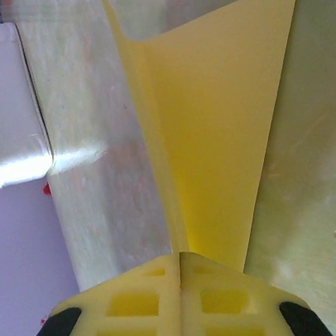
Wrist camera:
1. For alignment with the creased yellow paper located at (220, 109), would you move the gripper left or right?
right
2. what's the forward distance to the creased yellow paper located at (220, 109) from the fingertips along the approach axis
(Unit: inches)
2.2
